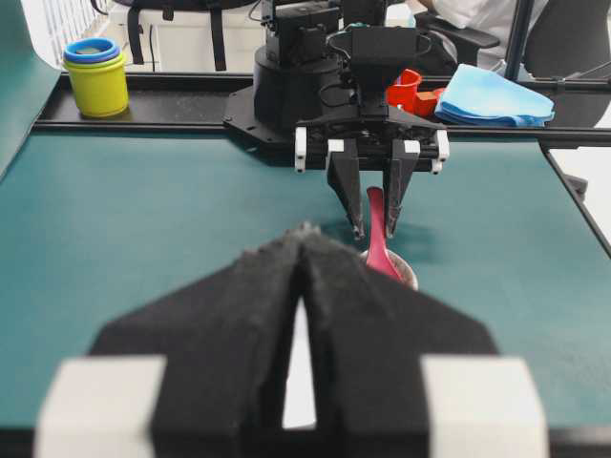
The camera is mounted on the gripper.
How far is the surface at (x=201, y=356) away from the surface at (x=43, y=127)? No need to be exact. Reply in plain English. The distance separating the surface at (x=201, y=356) and the surface at (x=43, y=127) is roughly 77 cm.
How far is the surface at (x=393, y=114) away from the surface at (x=531, y=226)? No need to be exact. Reply in plain English. The distance separating the surface at (x=393, y=114) and the surface at (x=531, y=226) is roughly 20 cm.
How far is the surface at (x=126, y=343) away from the surface at (x=35, y=204)? No need to be exact. Reply in plain English. The distance separating the surface at (x=126, y=343) and the surface at (x=35, y=204) is roughly 62 cm.
Which of the surface at (x=393, y=114) or the surface at (x=43, y=127) is the shorter distance from the camera? Reply in plain English. Out of the surface at (x=393, y=114) and the surface at (x=43, y=127), closest to the camera is the surface at (x=393, y=114).
How far off is the surface at (x=126, y=343) from whoever took this picture? No need to be exact. Reply in plain English. The surface at (x=126, y=343) appears at a camera distance of 7 cm.
